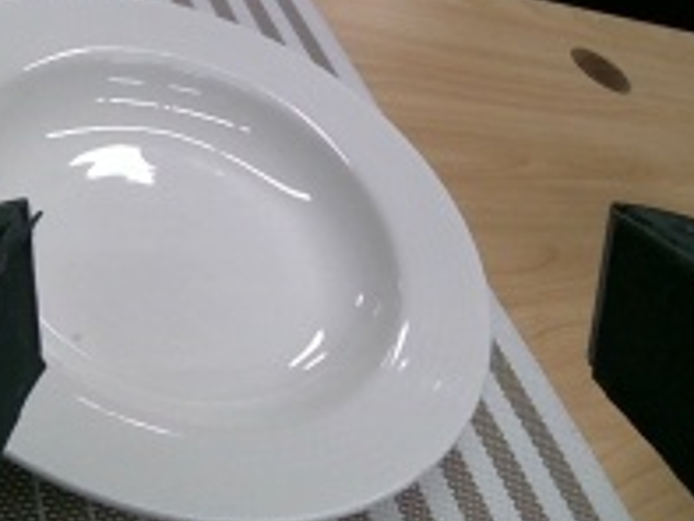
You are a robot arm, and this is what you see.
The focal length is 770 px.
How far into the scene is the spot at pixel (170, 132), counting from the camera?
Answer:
approximately 29.3 centimetres
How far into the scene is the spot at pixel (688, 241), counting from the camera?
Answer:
approximately 8.6 centimetres
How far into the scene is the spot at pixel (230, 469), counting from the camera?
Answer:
approximately 18.7 centimetres
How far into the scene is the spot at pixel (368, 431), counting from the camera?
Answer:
approximately 21.5 centimetres
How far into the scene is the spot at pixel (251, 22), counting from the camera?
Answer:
approximately 38.8 centimetres
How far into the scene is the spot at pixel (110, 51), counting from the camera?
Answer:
approximately 27.3 centimetres
